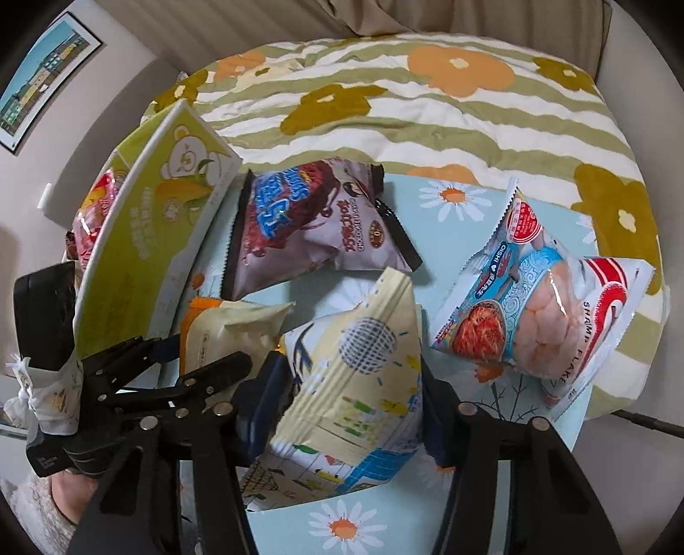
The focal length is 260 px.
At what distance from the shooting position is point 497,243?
0.128 metres

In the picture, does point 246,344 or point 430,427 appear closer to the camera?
point 430,427

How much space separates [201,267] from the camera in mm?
263

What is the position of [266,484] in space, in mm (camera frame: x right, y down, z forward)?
(-31, 77, 81)

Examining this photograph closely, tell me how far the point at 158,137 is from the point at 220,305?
18.5 centimetres

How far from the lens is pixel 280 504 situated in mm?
87

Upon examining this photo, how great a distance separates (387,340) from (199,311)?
112 mm

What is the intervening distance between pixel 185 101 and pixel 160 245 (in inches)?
6.06

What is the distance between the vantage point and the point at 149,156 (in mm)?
165

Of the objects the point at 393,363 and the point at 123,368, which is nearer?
the point at 393,363

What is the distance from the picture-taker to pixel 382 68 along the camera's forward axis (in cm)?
52.5

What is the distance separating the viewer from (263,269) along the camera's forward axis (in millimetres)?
148

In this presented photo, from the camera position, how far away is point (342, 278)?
0.677 feet

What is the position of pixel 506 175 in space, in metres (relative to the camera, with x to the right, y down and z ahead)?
(0.293, -0.210, 0.372)

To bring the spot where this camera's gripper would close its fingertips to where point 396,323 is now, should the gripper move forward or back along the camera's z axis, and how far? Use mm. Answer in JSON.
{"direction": "back", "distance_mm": 44}

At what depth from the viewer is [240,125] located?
2.228ft

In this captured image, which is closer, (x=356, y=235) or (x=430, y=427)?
(x=430, y=427)

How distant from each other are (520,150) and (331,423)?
0.557 m

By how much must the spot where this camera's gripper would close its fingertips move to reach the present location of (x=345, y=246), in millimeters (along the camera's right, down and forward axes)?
(0, -63, 25)

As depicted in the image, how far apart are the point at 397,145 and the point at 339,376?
1.679ft

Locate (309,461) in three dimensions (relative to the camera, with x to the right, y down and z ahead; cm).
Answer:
(-1.2, 5.9, 7.7)

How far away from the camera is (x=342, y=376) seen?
0.251 feet

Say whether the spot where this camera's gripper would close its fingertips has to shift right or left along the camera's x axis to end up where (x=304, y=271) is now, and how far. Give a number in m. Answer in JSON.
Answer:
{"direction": "left", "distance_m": 0.025}

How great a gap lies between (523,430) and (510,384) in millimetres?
102

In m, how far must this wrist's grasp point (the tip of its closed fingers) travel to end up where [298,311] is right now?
0.091
